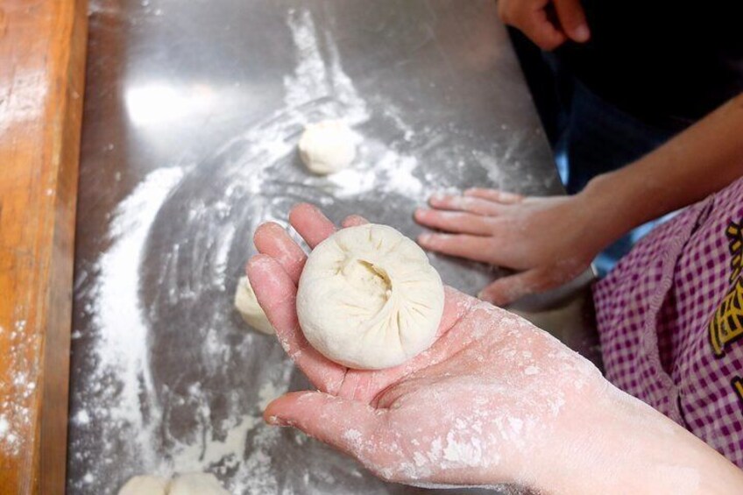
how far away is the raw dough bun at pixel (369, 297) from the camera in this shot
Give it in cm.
37.9
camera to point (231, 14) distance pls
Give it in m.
0.567
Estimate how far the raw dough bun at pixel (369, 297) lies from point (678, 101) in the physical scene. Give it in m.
0.237
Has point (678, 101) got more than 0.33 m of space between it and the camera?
yes
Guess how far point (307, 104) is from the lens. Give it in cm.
53.0
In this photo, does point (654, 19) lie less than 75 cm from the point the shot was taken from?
yes
